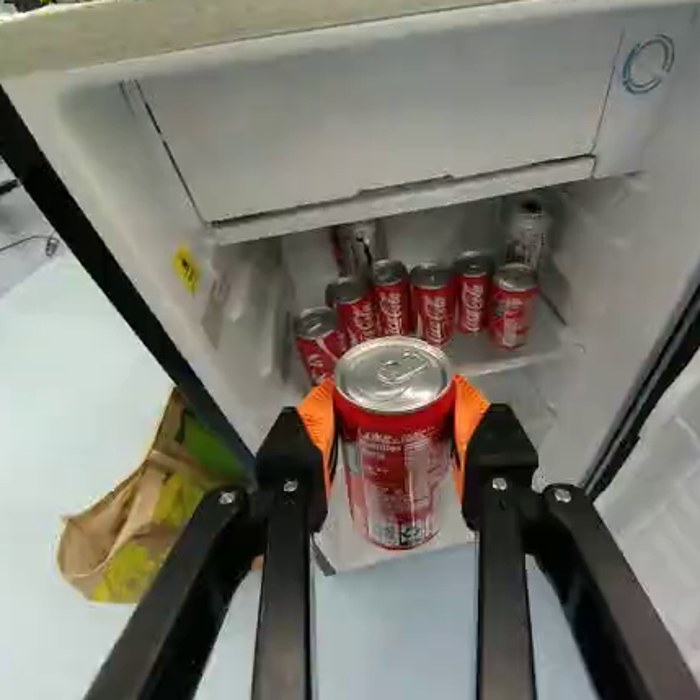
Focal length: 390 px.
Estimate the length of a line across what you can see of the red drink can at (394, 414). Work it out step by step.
Real size ≈ 11.2 cm
Edge pixels: (394, 336), (394, 549)
Size in the image = 549 − 336 = 213 px
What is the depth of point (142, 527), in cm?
55.2
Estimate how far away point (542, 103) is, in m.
0.288
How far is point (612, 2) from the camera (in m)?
0.184
